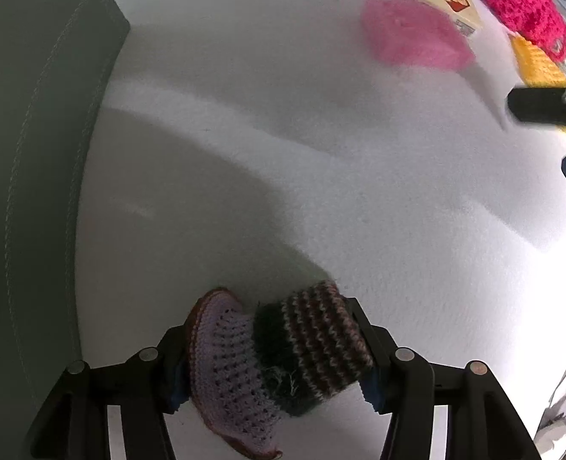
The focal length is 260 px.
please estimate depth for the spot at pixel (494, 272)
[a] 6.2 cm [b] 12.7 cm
b
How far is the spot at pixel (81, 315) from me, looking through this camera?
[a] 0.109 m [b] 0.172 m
a
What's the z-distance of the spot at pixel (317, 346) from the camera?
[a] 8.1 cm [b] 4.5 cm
a
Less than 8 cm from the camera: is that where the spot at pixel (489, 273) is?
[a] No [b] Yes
a
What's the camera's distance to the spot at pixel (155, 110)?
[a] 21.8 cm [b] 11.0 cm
b
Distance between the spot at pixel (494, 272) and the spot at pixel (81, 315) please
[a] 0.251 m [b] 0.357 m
a
